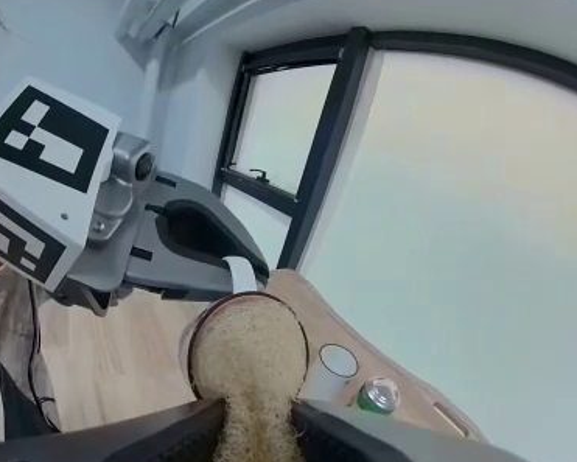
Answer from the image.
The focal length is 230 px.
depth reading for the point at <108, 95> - 1591 mm
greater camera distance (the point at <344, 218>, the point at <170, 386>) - the point at <344, 218>
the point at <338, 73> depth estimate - 1004 mm
